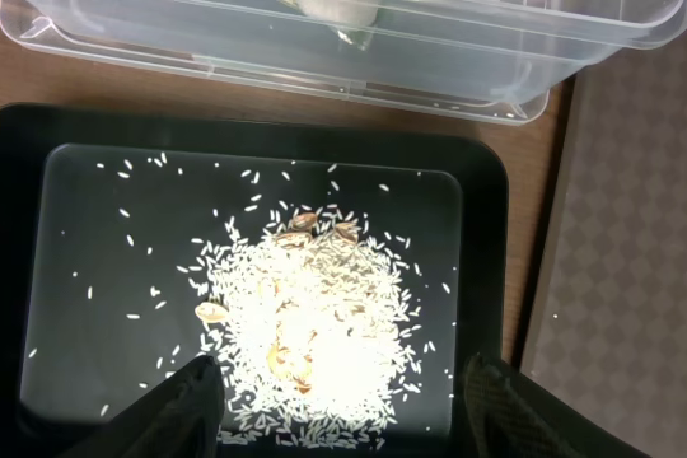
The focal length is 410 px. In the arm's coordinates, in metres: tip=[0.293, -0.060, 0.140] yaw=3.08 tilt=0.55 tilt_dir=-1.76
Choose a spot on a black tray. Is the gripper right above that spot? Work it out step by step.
Black tray: pixel (22, 132)
Going straight down, the gripper lands at: (318, 309)
Gap right in the picture ≈ -0.158 m
Gap up in the picture ≈ 0.093 m
Picture right, in the arm's axes = (cos(yaw), sin(yaw)) = (cos(3.08), sin(3.08)) = (-0.998, 0.062)
Picture up, in the arm's axes = (-sin(yaw), cos(yaw)) = (-0.062, -0.998)
Move = gap right × picture right + gap up × picture up = -0.158 × (-0.998, 0.062) + 0.093 × (-0.062, -0.998) = (0.152, -0.103) m
Goal = tip + move = (0.293, -0.060) + (0.152, -0.103) = (0.445, -0.163) m
Length of the move = √(0.152² + (-0.103)²) = 0.184 m
Lined up (within 0.02 m)? 0.184 ≥ 0.02, so no
